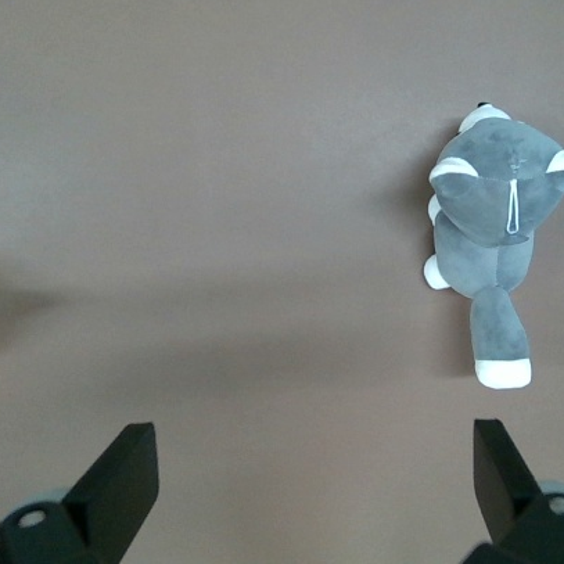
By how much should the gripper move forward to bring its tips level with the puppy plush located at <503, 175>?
Roughly 29.7 centimeters ahead of the tips.
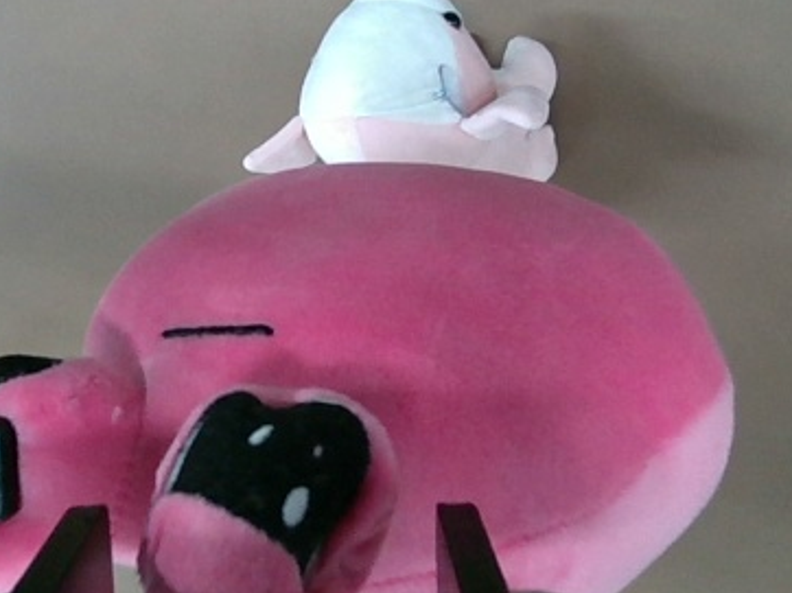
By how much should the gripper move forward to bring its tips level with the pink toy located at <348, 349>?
Roughly 3.4 centimeters ahead of the tips.
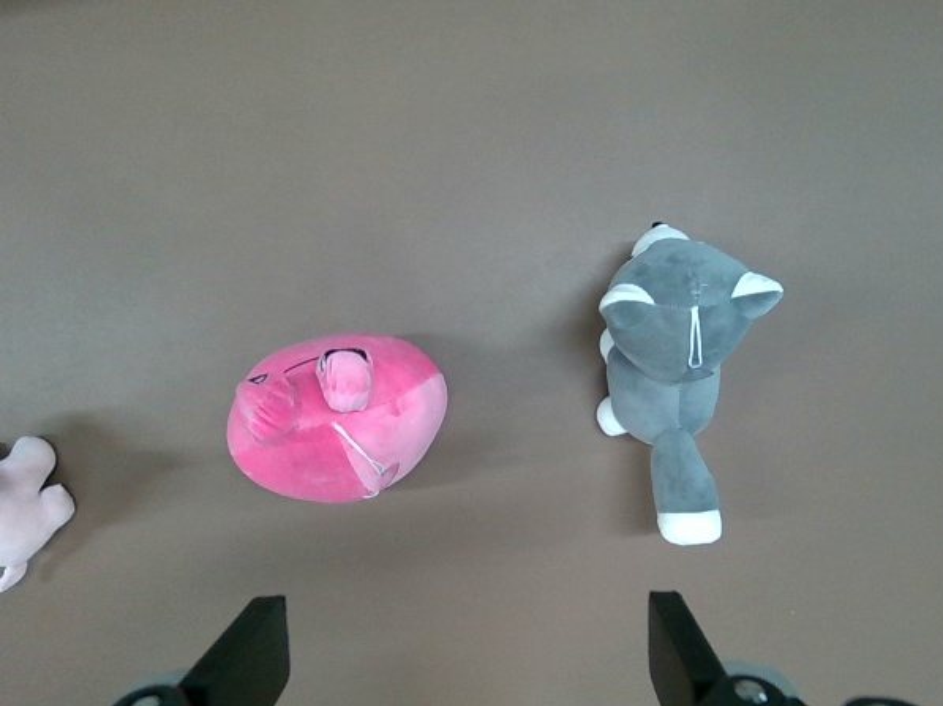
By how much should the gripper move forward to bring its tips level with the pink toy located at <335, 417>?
Roughly 30.1 centimeters ahead of the tips.
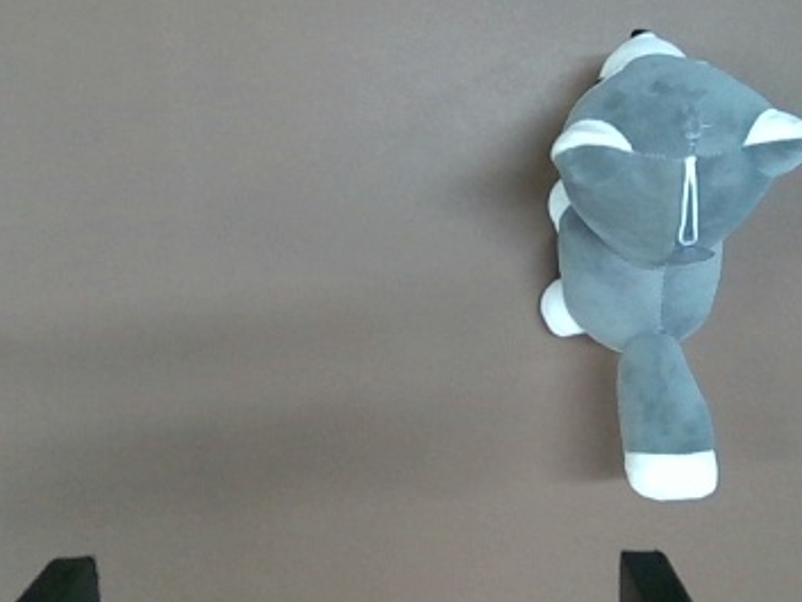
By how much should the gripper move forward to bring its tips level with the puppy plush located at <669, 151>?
Roughly 29.5 centimeters ahead of the tips.
